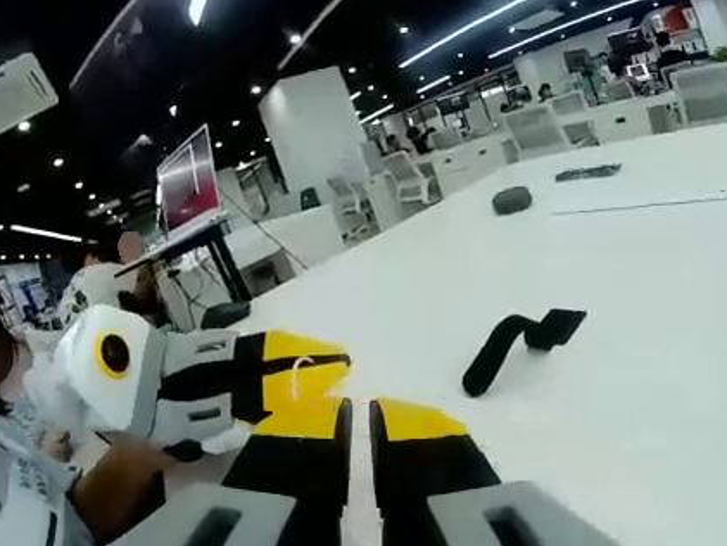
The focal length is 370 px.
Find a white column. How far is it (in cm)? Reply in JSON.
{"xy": [306, 111], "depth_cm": 458.3}
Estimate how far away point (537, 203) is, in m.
0.598
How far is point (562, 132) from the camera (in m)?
2.071
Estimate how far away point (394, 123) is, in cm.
536.3
